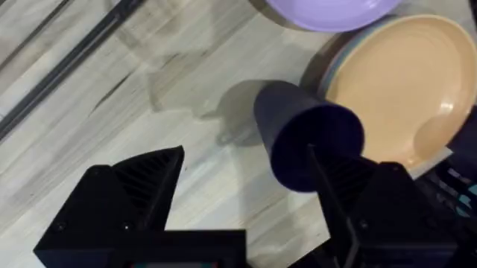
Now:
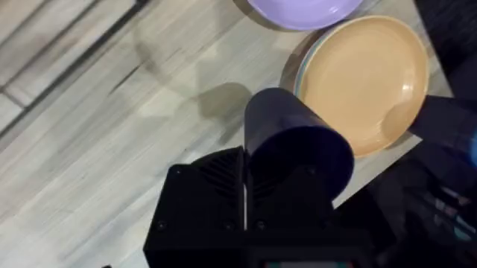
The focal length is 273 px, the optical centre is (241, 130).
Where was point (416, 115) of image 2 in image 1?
[456, 130]
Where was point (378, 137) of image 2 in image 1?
[410, 155]
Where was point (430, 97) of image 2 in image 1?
[474, 109]
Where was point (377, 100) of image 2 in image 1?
[411, 111]
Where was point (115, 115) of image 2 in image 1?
[103, 133]
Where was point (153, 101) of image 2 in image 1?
[147, 116]
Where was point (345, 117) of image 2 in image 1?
[372, 132]
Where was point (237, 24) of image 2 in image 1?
[248, 22]
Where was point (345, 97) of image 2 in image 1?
[375, 108]
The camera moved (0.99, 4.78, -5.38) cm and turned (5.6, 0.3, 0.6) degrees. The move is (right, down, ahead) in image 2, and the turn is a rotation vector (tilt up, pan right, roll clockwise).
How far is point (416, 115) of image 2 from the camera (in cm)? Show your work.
In image 1: (456, 130)
Lens distortion: small
Corrected for the turn = (456, 130) rotated by (-5.6, -0.3, -0.6) degrees = (455, 154)
Shift in x = 455 - 416 = 39 px
Pixels from centre = 455 - 241 = 214 px
Depth = (focal length * move right - pixels from centre * move ahead) / shift = (273 * 0.99 - 214 * (-5.38)) / 39 = (270.27 - (-1151.32)) / 39 = 1421.59 / 39 = 36.5 cm
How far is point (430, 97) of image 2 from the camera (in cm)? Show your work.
In image 1: (474, 109)
Lens distortion: small
Corrected for the turn = (474, 109) rotated by (-5.6, -0.3, -0.6) degrees = (471, 133)
Shift in x = 471 - 430 = 41 px
Pixels from centre = 471 - 241 = 230 px
Depth = (focal length * move right - pixels from centre * move ahead) / shift = (273 * 0.99 - 230 * (-5.38)) / 41 = (270.27 - (-1237.4)) / 41 = 1507.67 / 41 = 36.8 cm
